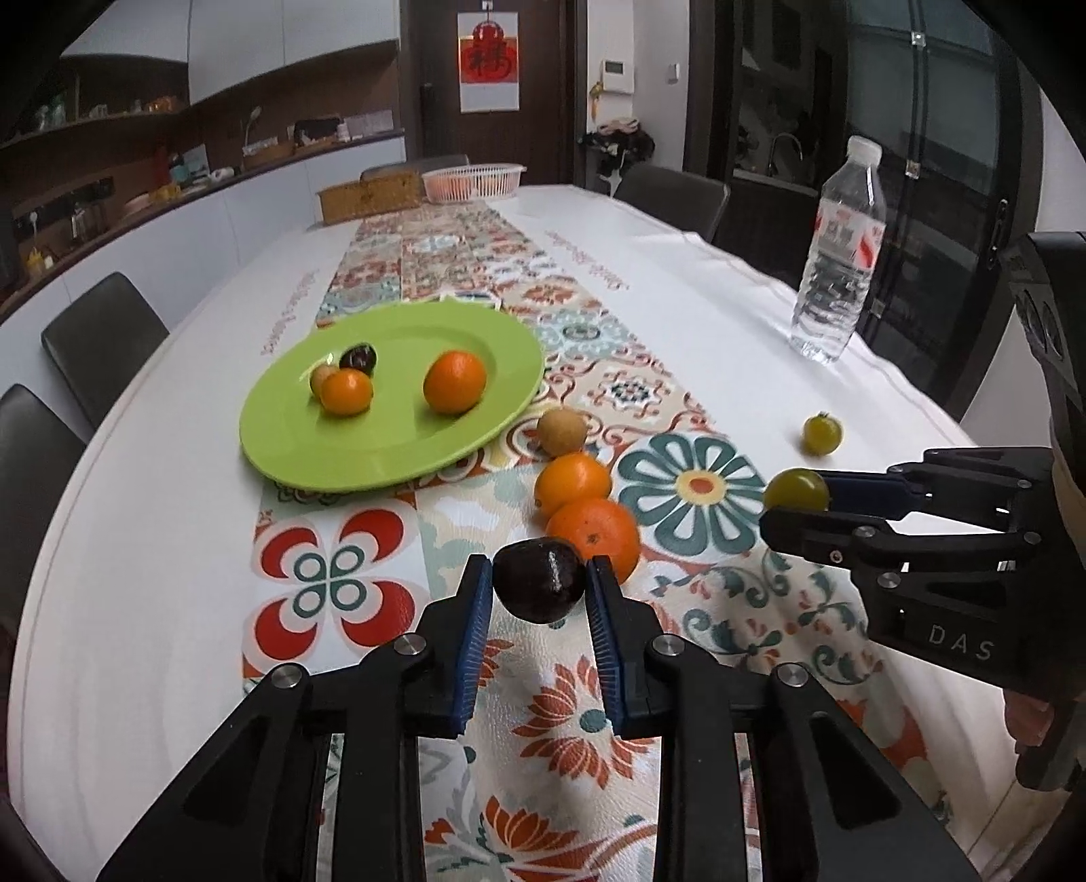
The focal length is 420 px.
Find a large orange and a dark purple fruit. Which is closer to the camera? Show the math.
Large orange: at (597, 525), depth ≈ 16.2 cm
Dark purple fruit: at (541, 577), depth ≈ 11.6 cm
Compare the depths: 11.6 < 16.2
Closer to the camera: dark purple fruit
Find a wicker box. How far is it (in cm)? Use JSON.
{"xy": [352, 200], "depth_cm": 79.3}
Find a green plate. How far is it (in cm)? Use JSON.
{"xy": [303, 448], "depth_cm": 22.6}
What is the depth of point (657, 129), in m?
1.58
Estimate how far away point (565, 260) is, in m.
0.48
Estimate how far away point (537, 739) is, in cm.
13.0
